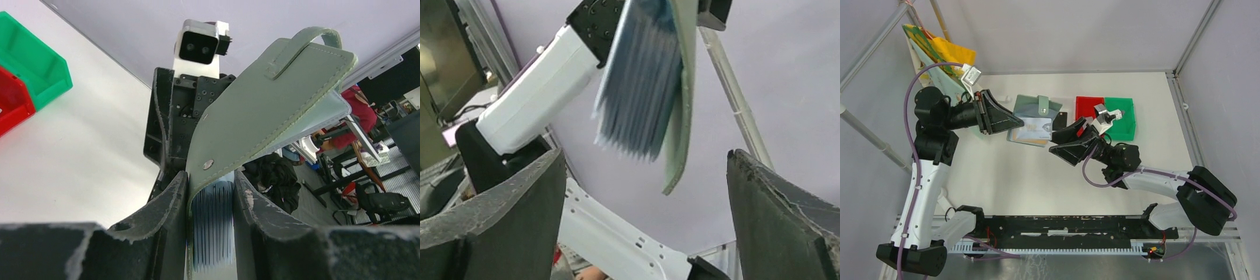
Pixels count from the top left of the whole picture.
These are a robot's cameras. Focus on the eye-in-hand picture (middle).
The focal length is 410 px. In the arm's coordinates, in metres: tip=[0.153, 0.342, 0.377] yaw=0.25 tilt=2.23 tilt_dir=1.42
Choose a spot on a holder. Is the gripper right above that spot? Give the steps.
Holder: at (648, 71)
Going straight down, the gripper lands at: (645, 155)
Gap right in the picture ≈ 0.015 m
Gap up in the picture ≈ -0.008 m, after correcting for the viewing angle (in raw pixels, the point is above the landing spot)
Picture right, in the arm's axes = (cos(yaw), sin(yaw)) = (cos(0.25), sin(0.25)) = (0.969, 0.247)
Picture up, in the arm's axes = (-sin(yaw), cos(yaw)) = (-0.247, 0.969)
Move = gap right × picture right + gap up × picture up = 0.015 × (0.969, 0.247) + (-0.008) × (-0.247, 0.969) = (0.017, -0.004) m
Goal = tip + move = (0.153, 0.342) + (0.017, -0.004) = (0.170, 0.338) m
Distance to move = √(0.017² + (-0.004)²) = 0.017 m
Lined up (within 0.02 m)? 0.017 < 0.02, so yes
